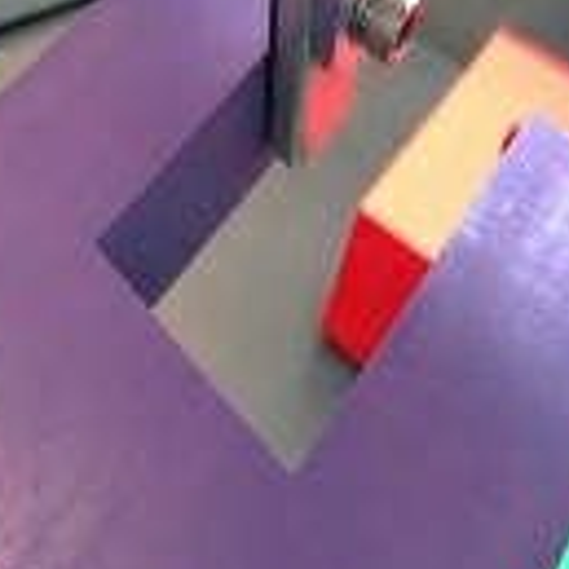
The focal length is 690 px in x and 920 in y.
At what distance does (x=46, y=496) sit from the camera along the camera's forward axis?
9.0 centimetres

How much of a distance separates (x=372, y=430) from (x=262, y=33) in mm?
57

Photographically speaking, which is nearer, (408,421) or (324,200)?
(408,421)

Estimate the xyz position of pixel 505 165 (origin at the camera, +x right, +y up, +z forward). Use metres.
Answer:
(0.035, 0.015, 0.114)

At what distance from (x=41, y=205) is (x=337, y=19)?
0.172ft

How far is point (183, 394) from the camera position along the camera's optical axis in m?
0.10

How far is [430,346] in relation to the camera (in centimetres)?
10.0

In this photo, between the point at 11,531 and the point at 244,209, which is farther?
the point at 244,209

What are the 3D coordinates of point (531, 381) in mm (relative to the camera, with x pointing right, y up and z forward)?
(33, -10, 100)

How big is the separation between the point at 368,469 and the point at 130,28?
72 millimetres

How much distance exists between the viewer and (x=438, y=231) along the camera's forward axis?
27.9 cm

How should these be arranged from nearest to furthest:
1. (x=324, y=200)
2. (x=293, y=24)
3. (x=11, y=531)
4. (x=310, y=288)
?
1. (x=11, y=531)
2. (x=293, y=24)
3. (x=310, y=288)
4. (x=324, y=200)

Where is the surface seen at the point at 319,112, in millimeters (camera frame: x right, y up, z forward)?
(6, 24, 130)

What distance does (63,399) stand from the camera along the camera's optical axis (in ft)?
0.31

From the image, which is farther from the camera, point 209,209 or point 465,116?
point 465,116

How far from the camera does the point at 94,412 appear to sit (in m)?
0.09

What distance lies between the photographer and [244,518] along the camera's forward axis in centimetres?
9.0

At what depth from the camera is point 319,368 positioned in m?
0.29

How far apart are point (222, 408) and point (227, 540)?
0.01 m

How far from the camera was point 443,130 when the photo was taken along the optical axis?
13.28 inches

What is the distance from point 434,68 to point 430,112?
60 mm

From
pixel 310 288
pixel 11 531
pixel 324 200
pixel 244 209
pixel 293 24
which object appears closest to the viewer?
pixel 11 531

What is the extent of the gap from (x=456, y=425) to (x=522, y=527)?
0.039 ft
